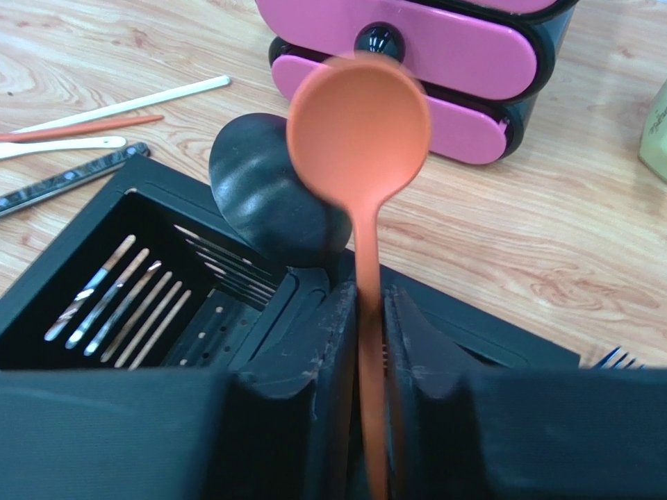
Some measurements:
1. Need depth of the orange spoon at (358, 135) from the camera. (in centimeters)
12.1 cm
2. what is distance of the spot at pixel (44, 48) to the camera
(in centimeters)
42.5 cm
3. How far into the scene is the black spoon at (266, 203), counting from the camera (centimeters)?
13.6 cm
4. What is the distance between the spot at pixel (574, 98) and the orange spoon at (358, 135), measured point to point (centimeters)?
32.3 cm
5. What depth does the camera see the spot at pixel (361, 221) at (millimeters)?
126 mm
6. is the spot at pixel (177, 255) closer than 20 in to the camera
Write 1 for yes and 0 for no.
1
